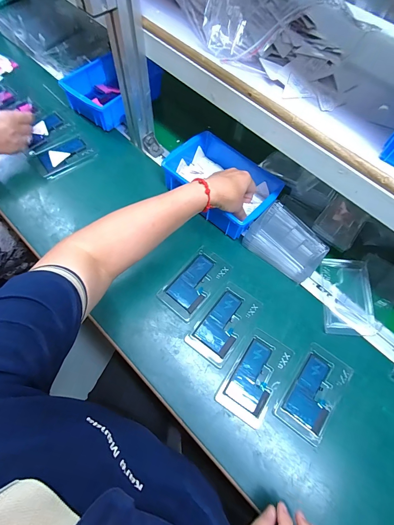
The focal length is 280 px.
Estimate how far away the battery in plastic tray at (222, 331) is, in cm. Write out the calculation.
Edges: (248, 294), (201, 355)
Real size ≈ 12.8 cm
Size in pixels = √((248 − 201)² + (355 − 294)²) = 77 px
Distance = focal length × real size ÷ size in pixels = 280 × 12.8 ÷ 77 = 46.5 cm
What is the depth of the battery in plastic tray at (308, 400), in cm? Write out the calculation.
Edges: (337, 358), (293, 430)
Real size ≈ 12.7 cm
Size in pixels = √((337 − 293)² + (430 − 358)²) = 84 px
Distance = focal length × real size ÷ size in pixels = 280 × 12.7 ÷ 84 = 42.3 cm
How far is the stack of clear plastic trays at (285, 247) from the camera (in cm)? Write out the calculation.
Edges: (255, 219), (315, 270)
Real size ≈ 14.0 cm
Size in pixels = √((315 − 255)² + (270 − 219)²) = 79 px
Distance = focal length × real size ÷ size in pixels = 280 × 14.0 ÷ 79 = 49.6 cm
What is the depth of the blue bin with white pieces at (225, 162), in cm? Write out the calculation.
Edges: (176, 147), (261, 214)
Real size ≈ 20.8 cm
Size in pixels = √((261 − 176)² + (214 − 147)²) = 108 px
Distance = focal length × real size ÷ size in pixels = 280 × 20.8 ÷ 108 = 53.9 cm
